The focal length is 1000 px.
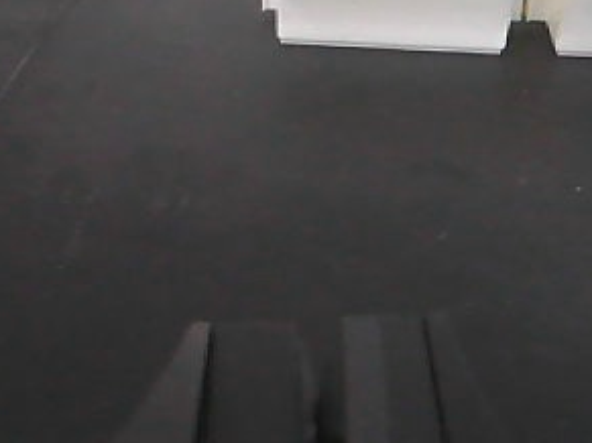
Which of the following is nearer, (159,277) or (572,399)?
(572,399)

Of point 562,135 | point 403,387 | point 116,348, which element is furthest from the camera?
point 562,135

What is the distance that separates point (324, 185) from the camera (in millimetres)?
444

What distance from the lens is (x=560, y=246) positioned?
409 millimetres

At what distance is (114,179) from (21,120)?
0.076 m

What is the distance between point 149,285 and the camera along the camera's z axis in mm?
385

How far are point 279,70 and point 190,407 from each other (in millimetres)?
450

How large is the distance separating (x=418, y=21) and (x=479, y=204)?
15.3 centimetres

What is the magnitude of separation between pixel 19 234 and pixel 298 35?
0.217 m

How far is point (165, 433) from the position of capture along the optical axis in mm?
93

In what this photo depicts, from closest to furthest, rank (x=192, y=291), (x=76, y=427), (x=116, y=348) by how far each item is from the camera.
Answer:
(x=76, y=427), (x=116, y=348), (x=192, y=291)

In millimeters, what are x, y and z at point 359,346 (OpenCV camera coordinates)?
(7, 13, 105)

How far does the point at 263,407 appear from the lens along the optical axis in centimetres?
10.0

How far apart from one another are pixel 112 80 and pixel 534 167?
0.221 m

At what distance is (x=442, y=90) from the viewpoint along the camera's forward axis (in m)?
0.521

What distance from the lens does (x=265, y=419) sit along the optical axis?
0.321 feet

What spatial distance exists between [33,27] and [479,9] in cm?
25.5

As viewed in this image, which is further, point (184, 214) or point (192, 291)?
point (184, 214)

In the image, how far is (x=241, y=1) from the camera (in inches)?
24.32

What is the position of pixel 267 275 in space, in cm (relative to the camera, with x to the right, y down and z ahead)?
(-1.1, 2.1, 39.1)

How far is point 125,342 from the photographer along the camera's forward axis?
0.359m

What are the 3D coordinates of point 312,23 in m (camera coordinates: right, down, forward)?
(0.009, -0.110, 0.554)
